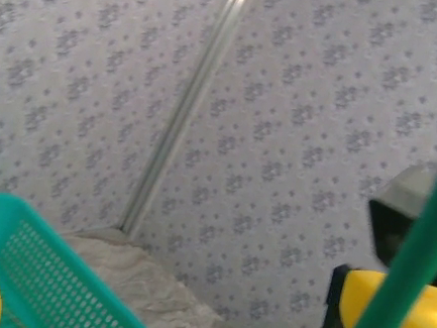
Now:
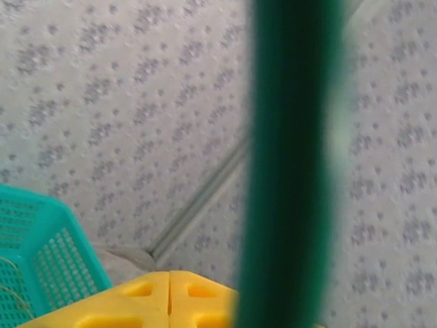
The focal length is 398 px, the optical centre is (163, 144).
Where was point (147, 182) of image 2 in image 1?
[99, 158]
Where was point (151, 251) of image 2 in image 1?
[121, 227]
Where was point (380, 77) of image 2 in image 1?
[297, 5]
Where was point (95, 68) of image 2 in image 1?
[12, 49]
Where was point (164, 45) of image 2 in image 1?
[79, 14]
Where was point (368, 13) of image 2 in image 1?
out of view
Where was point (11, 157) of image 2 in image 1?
out of view
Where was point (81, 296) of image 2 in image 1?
[54, 280]
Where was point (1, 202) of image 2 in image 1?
out of view
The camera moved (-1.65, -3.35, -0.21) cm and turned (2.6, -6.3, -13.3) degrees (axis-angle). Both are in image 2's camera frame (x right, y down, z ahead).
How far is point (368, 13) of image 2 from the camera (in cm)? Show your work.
Same point in image 1: out of view, so can't triangulate
Depth by eye ≈ 82.3 cm
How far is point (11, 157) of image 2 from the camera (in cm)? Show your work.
Same point in image 1: out of view, so can't triangulate
Depth by eye ≈ 58.3 cm
